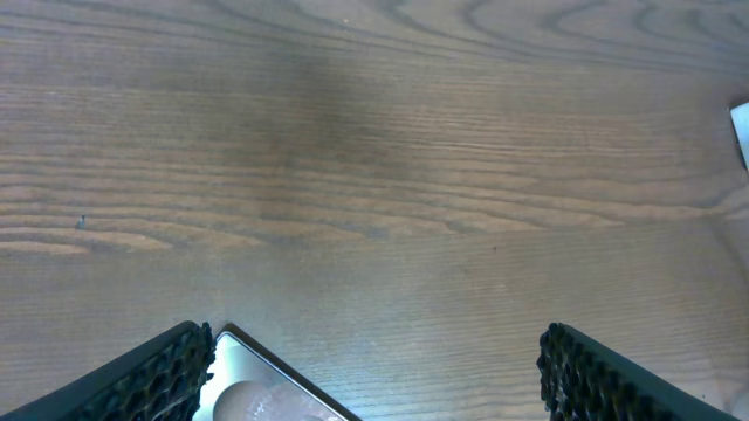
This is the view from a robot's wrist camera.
1. Say how far the tool tip is from the phone at pixel x=255, y=391.
9.8 inches.
